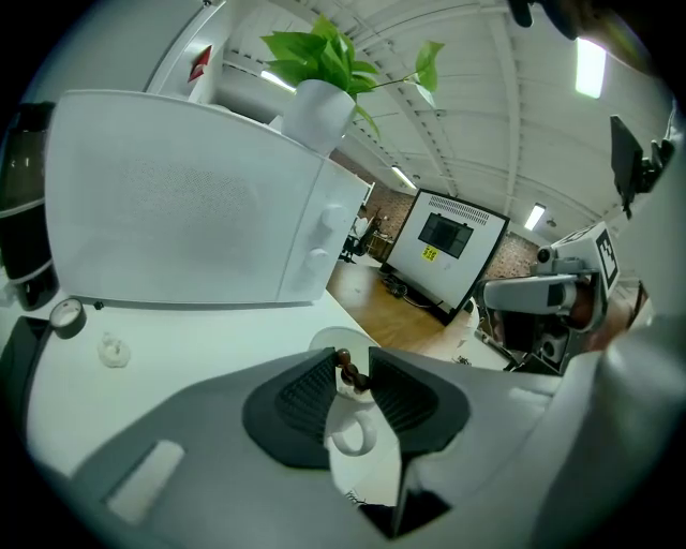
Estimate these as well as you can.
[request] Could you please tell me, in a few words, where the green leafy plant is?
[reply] On top of the white microwave-like box
[request] What is the distance between the camera and point [399, 412]?
[reply] 0.073 m
[request] the depth at the brown beaded spoon handle at [351, 370]?
[reply] 0.108 m
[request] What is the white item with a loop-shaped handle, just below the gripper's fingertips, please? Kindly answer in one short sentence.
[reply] It appears to be a white cup or mug.
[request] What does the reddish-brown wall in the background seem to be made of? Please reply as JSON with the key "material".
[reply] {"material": "brick"}
[request] Distance of point [477, 296] relative to point [438, 154]?
[reply] 3.831 m
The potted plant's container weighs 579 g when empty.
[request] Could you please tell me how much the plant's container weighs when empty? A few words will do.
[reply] 579 g
[request] Measure the brown beaded spoon handle at [351, 370] to point [306, 236], straight line.
[reply] 0.190 m
